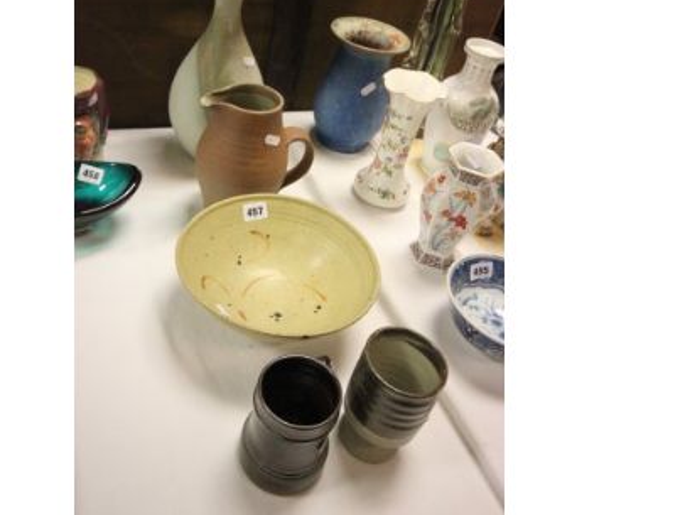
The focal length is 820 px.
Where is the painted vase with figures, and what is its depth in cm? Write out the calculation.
Position in the image: (397, 137)
Edge pixels: (375, 205), (419, 71)
Apparent size = √((419 - 375)² + (205 - 71)²) = 141 px
Actual size ≈ 20.3 cm
Distance from the camera = focal length · actual size / apparent size = 820 · 20.3 / 141 = 118.1 cm
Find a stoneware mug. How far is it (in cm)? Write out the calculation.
Position in the image: (291, 424)
Edge pixels: (270, 492), (309, 357)
Apparent size = √((309 - 270)² + (492 - 357)²) = 141 px
Actual size ≈ 14.2 cm
Distance from the camera = focal length · actual size / apparent size = 820 · 14.2 / 141 = 82.6 cm
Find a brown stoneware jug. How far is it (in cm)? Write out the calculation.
Position in the image: (247, 144)
Edge pixels: (238, 193), (257, 85)
Apparent size = √((257 - 238)² + (193 - 85)²) = 110 px
Actual size ≈ 14.0 cm
Distance from the camera = focal length · actual size / apparent size = 820 · 14.0 / 110 = 104.4 cm
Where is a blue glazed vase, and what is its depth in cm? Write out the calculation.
Position in the image: (356, 83)
Edge pixels: (336, 151), (375, 21)
Apparent size = √((375 - 336)² + (151 - 21)²) = 136 px
Actual size ≈ 21.3 cm
Distance from the camera = focal length · actual size / apparent size = 820 · 21.3 / 136 = 128.4 cm
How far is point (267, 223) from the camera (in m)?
1.068
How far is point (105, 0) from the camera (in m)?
1.222
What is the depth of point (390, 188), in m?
1.224
